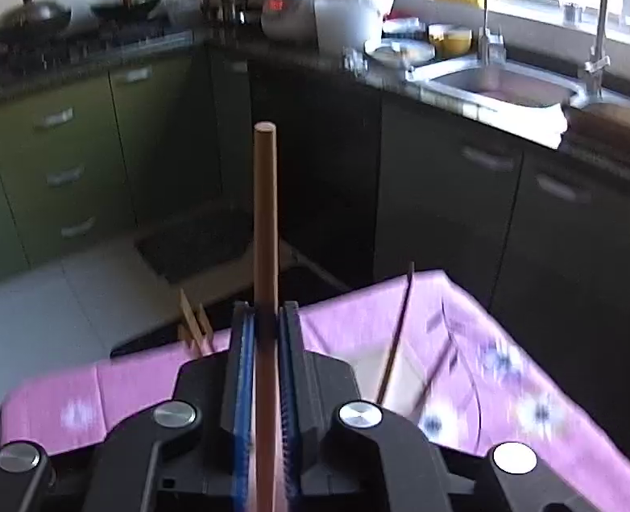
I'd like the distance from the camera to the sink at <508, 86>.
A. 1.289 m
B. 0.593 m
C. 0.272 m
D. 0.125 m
A
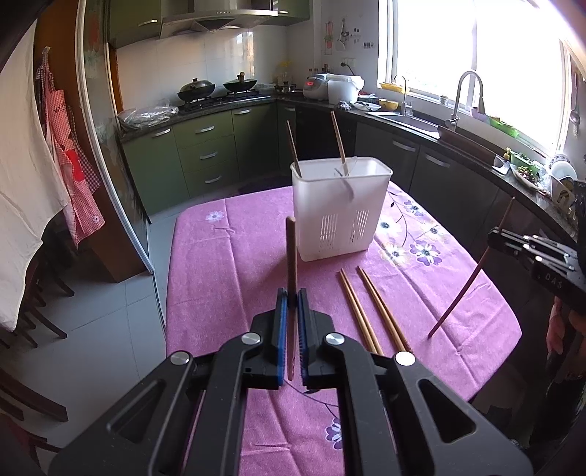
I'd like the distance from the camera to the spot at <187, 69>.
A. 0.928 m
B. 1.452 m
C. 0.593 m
B
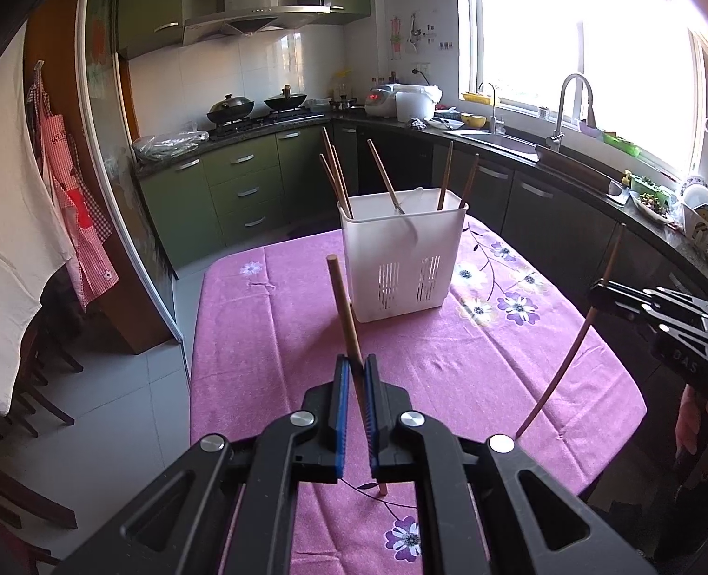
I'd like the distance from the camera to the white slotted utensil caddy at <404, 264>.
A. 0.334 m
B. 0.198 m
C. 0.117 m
A
